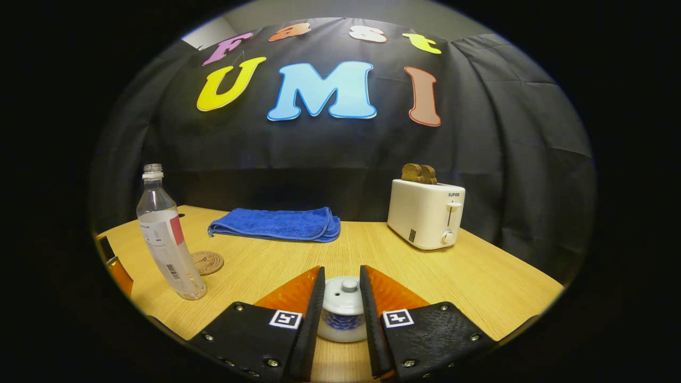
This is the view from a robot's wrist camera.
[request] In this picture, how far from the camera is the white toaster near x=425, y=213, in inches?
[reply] 12.9 in
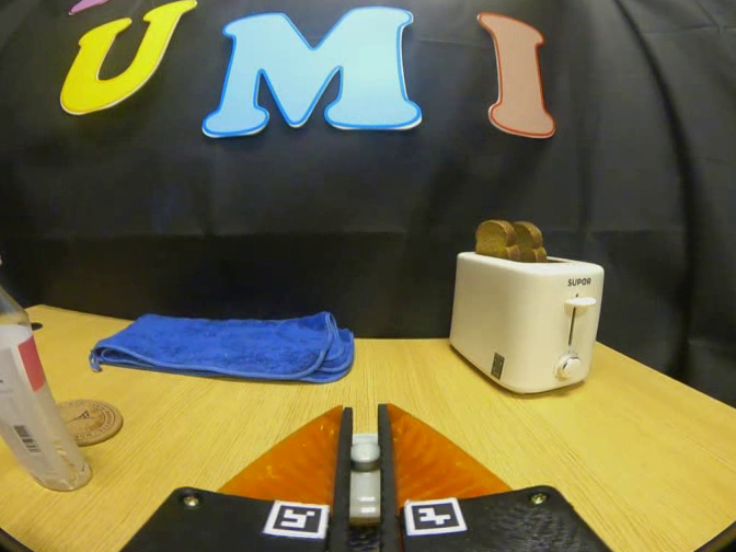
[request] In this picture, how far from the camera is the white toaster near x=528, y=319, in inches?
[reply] 13.3 in
